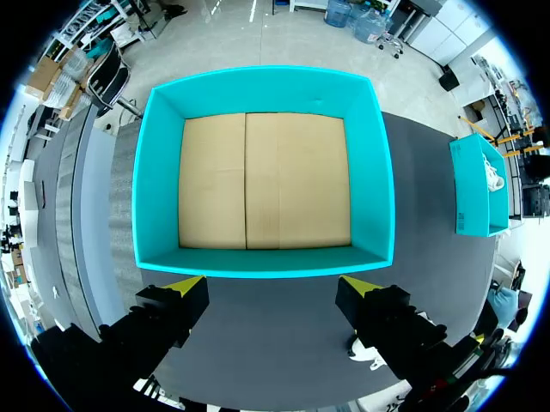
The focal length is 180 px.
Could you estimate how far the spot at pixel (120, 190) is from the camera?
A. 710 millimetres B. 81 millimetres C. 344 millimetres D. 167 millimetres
C.

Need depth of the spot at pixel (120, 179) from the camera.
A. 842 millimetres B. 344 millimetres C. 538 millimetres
B.

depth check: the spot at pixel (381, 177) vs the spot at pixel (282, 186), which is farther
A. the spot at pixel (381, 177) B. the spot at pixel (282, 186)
B.

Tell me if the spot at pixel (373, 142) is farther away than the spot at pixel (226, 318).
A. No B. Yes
A.

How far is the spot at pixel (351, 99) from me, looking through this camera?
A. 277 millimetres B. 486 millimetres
A.

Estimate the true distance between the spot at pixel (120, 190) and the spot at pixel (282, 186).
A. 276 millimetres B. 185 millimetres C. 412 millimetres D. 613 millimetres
C.

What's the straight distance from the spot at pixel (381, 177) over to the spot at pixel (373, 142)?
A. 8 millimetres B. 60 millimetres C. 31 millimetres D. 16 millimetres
B.

